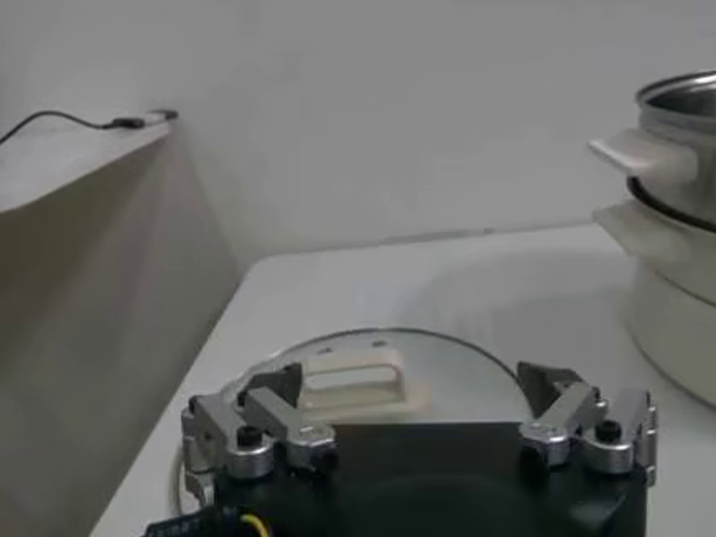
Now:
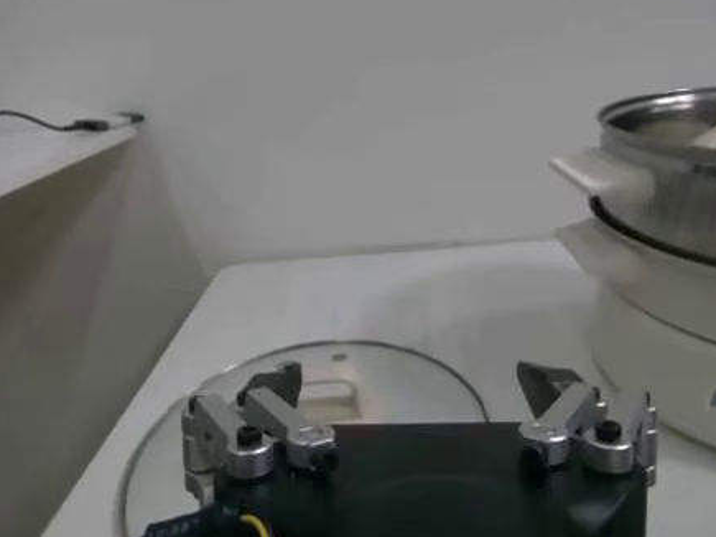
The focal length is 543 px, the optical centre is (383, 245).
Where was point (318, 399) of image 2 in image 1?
[360, 384]
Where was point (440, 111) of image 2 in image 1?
[470, 97]
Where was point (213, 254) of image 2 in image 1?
[247, 246]
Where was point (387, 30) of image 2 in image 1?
[416, 18]
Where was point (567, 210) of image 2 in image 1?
[605, 191]
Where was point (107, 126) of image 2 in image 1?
[144, 123]
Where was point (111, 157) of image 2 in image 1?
[148, 153]
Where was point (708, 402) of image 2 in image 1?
out of view
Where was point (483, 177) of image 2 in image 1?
[514, 163]
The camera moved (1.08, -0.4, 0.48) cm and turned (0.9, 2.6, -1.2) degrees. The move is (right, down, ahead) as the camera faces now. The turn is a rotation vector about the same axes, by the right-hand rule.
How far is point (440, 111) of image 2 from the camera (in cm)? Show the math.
Same point in image 1: (470, 97)
Lens distortion: small
Corrected for the turn = (470, 97) rotated by (-0.9, -2.6, 1.2) degrees = (448, 109)
Shift in x = 448 - 440 = 8 px, too small to triangulate
Estimated depth ≈ 70.9 cm
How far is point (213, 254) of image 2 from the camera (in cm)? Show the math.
Same point in image 1: (247, 246)
Lens distortion: small
Corrected for the turn = (247, 246) rotated by (-0.9, -2.6, 1.2) degrees = (220, 251)
Shift in x = 220 - 213 = 7 px, too small to triangulate
Estimated depth ≈ 79.1 cm
